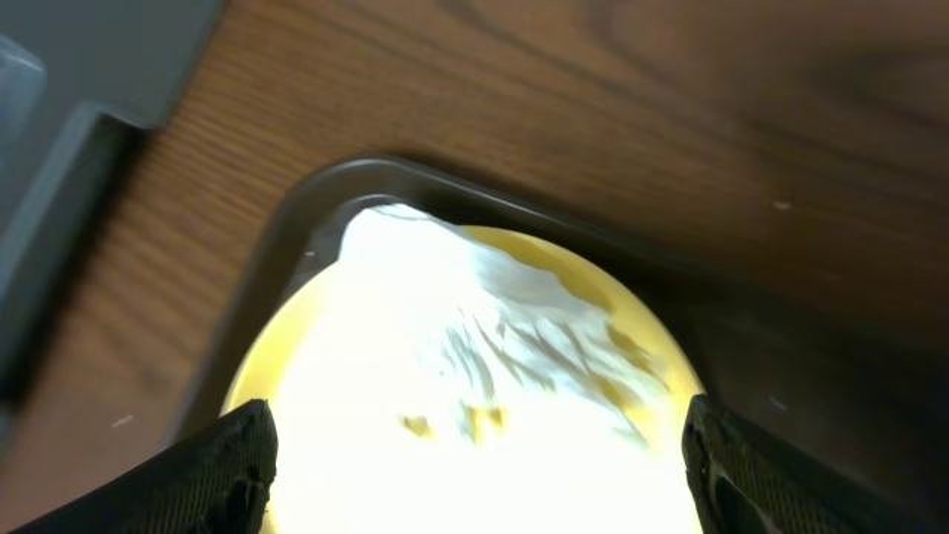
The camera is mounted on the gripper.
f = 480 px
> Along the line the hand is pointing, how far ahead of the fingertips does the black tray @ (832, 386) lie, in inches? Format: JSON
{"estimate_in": 2.9}
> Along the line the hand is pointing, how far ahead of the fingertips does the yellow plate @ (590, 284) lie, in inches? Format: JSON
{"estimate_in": 3.5}
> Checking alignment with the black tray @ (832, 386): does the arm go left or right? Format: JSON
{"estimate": "right"}
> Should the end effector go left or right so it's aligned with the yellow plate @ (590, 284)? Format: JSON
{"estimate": "right"}
